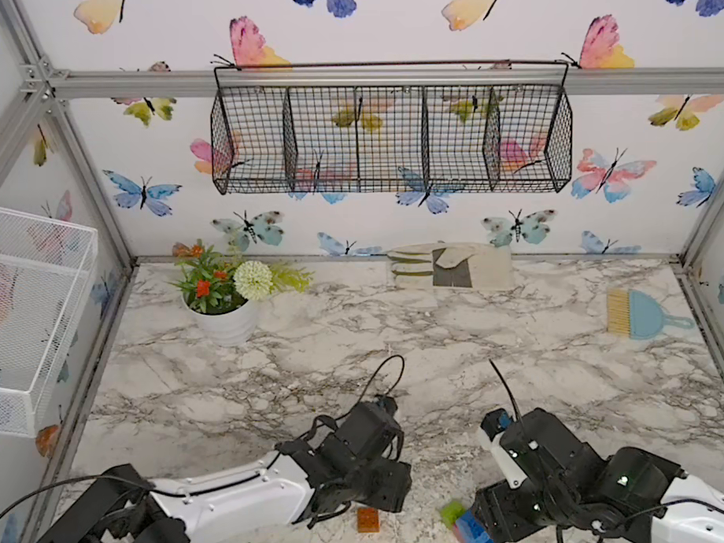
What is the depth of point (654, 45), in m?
0.934
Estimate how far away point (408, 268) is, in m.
1.211
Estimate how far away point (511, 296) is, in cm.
118.0
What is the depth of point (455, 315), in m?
1.145
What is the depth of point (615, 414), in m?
1.009
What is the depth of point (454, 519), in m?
0.852
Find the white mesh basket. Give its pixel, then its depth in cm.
(0, 309), 89.4 cm
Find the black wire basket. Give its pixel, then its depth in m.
(293, 126), 0.994 m
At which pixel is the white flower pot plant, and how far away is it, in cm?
(220, 291), 98.7 cm
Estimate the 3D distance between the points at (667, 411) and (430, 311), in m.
0.452
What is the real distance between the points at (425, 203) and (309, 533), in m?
0.652
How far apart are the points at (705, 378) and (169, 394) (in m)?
0.943
